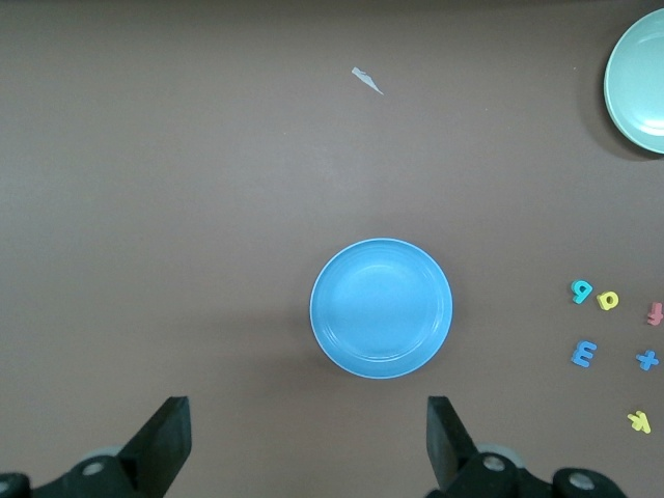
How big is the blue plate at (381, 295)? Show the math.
Physical size ≈ 19.5 cm
Edges: (310, 308), (451, 308)
Size in pixels = 451 - 310 = 141 px
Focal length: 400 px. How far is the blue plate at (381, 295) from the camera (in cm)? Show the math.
Distance from the camera = focal length * physical size / size in pixels = 400 * 19.5 / 141 = 55.3 cm
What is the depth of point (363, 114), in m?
0.56
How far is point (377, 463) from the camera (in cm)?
59.2
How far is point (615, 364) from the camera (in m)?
0.59
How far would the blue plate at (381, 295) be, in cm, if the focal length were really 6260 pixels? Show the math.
Distance from the camera = focal length * physical size / size in pixels = 6260 * 19.5 / 141 = 865.7 cm
